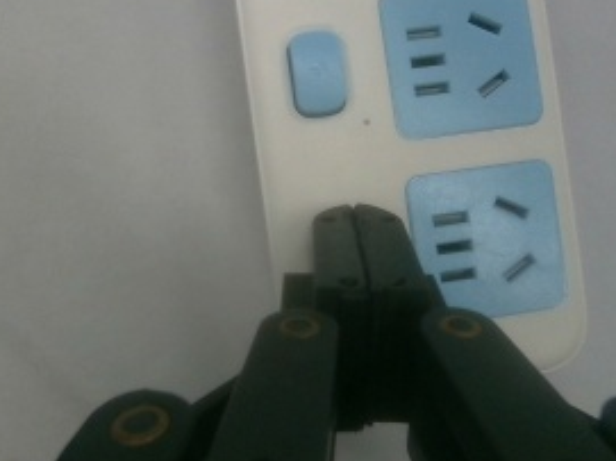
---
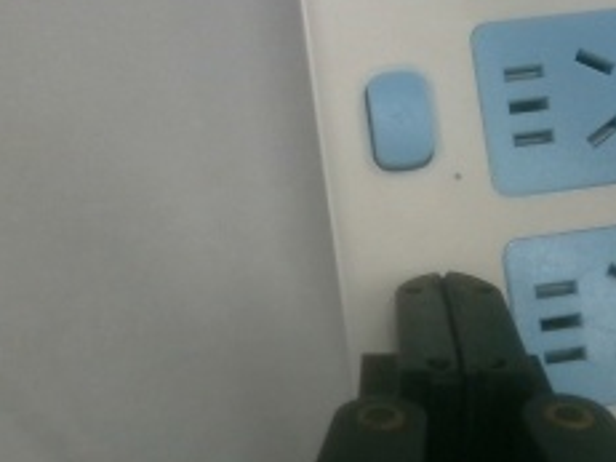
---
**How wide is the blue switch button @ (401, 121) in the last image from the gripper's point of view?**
0.5 in

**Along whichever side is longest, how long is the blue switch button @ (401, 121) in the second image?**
0.7 in

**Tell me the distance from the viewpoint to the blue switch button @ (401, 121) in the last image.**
4.2 in

